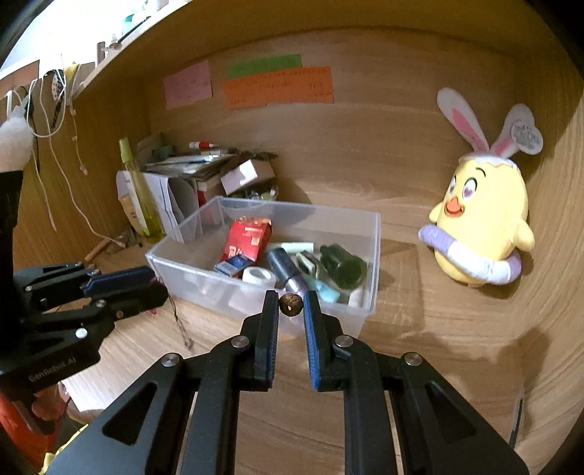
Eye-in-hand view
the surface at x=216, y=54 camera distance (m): 0.309
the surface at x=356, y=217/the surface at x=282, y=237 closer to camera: surface at x=356, y=217
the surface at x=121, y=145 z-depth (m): 0.295
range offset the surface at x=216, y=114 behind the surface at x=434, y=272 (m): 0.115
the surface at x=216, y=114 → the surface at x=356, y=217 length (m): 0.345
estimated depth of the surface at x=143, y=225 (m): 0.385
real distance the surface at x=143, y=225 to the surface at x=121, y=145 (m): 0.166
